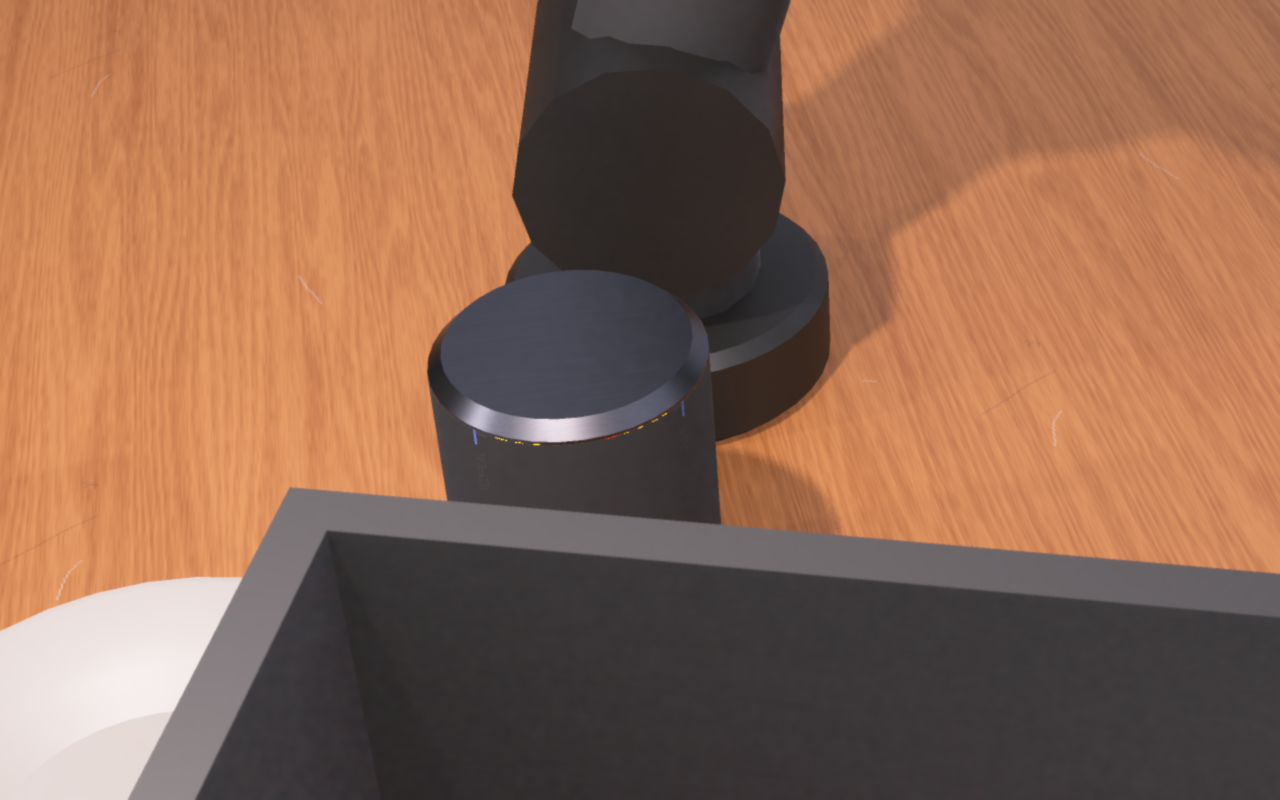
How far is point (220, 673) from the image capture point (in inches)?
14.36

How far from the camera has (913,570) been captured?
37.2cm

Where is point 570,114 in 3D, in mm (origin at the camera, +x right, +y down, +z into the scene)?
(-20, -83, 686)

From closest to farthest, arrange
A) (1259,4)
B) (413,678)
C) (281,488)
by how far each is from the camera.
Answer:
(413,678) < (281,488) < (1259,4)

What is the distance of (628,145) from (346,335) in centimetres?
16.7

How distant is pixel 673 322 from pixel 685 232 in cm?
9.6

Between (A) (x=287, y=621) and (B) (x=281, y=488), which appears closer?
(A) (x=287, y=621)

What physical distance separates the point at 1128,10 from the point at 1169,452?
28.6cm

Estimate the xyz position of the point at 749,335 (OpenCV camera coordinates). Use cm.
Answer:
(3.4, -2.0, 74.0)

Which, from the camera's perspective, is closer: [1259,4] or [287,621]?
[287,621]

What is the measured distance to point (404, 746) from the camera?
41.9 cm

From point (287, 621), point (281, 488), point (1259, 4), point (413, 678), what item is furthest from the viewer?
point (1259, 4)

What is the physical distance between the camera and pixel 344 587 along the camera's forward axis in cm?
39.7

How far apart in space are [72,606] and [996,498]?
27.7 cm

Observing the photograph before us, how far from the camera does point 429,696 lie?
409 mm

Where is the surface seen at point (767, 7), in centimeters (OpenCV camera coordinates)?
(3.7, -11.4, 68.8)

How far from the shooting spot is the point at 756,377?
29.20 inches

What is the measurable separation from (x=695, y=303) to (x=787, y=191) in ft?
0.453

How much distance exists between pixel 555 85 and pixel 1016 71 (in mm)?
295

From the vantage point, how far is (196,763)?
13.76 inches

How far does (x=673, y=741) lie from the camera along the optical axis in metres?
0.403

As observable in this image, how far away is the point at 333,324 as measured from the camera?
32.38 inches

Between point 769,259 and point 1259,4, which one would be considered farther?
point 1259,4
